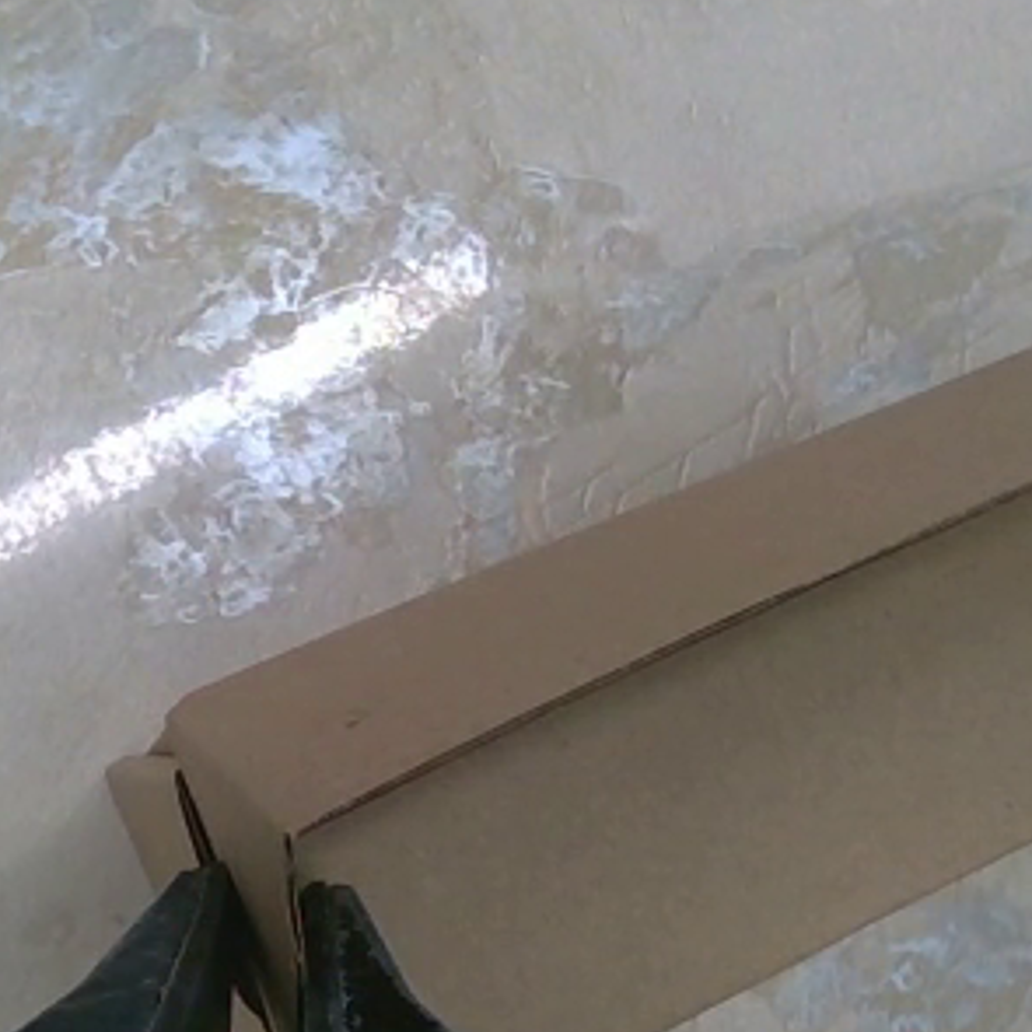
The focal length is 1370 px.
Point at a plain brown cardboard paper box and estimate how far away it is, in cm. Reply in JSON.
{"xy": [617, 774], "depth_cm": 16.4}
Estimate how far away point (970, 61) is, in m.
0.287
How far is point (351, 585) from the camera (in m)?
0.249
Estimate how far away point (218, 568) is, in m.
0.244
